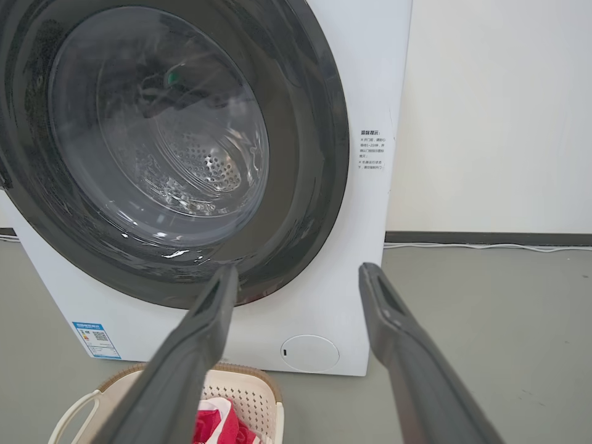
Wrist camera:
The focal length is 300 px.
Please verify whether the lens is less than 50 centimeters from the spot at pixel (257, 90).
yes
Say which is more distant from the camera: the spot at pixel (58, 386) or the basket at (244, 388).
the spot at pixel (58, 386)
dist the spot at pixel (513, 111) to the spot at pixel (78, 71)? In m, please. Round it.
about 0.82 meters
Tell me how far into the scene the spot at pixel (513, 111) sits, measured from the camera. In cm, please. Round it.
about 67 centimeters
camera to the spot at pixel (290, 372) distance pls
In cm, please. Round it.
about 59 centimeters
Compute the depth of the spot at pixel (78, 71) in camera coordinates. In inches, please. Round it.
about 14 inches
